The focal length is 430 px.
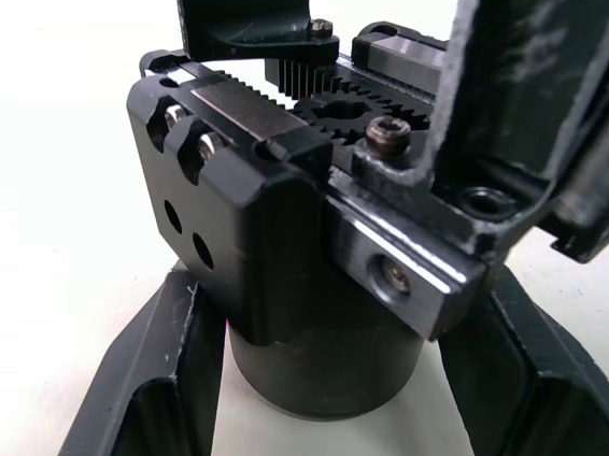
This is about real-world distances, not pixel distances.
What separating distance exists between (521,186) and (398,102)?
0.086 feet

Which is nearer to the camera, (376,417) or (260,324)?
(260,324)

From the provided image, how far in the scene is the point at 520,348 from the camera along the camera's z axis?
63 mm

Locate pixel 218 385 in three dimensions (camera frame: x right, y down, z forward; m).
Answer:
(-0.016, 0.029, 0.078)

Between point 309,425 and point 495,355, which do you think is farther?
point 309,425

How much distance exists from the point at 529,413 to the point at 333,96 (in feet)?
0.19

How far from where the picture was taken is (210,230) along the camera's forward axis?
0.199 ft

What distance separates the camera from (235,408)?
9.3 cm

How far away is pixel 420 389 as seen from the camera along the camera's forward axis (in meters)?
0.10

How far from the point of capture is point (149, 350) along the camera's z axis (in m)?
0.06

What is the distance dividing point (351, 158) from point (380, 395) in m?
0.05

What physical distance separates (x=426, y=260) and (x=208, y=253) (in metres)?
0.03

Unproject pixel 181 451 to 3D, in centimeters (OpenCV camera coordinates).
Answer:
(-1.9, 3.4, 6.3)

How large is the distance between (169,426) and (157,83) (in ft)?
0.18

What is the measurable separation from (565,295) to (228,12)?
0.11m

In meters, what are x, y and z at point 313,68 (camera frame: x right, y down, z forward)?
(0.002, -0.031, 0.081)

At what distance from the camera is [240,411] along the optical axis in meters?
0.09

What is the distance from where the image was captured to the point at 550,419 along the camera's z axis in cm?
6.2

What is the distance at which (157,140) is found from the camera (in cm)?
6.7

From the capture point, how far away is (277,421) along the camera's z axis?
0.09m
